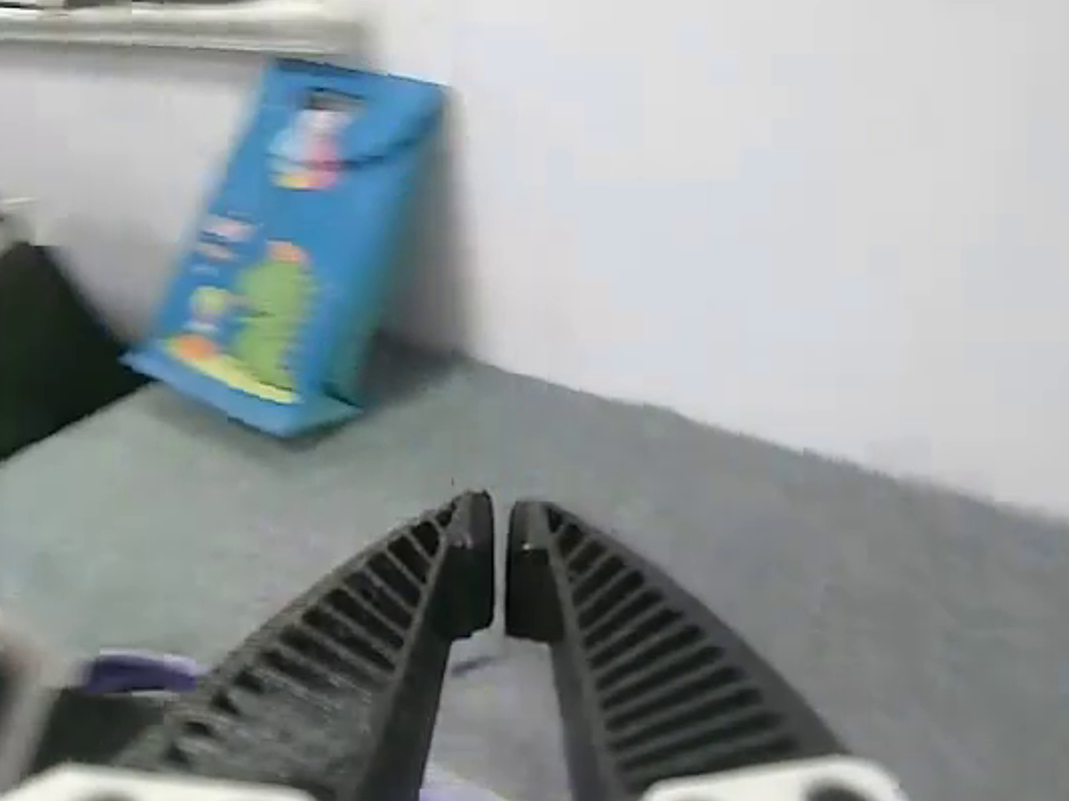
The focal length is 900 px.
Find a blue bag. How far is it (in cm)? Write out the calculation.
Pixel: (290, 244)
Edges: (227, 413), (390, 75)
Size in pixels = sqrt((390 - 227)^2 + (413 - 75)^2) = 375 px
Physical size: about 26.1 cm
Distance from the camera = focal length * physical size / size in pixels = 900 * 26.1 / 375 = 62.6 cm
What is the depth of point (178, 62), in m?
0.775
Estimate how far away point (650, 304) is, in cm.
59.3
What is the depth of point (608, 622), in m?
0.100
